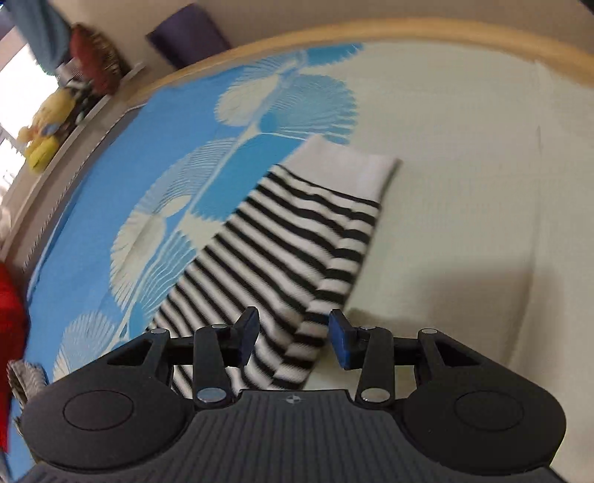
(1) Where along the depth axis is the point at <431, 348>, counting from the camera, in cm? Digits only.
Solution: 7.6
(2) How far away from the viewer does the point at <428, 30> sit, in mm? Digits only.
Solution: 284
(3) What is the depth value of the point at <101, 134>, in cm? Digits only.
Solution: 89.8
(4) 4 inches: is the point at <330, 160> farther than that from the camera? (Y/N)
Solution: Y
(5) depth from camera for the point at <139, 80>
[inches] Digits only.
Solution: 36.1
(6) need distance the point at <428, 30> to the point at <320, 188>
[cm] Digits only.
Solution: 33.6
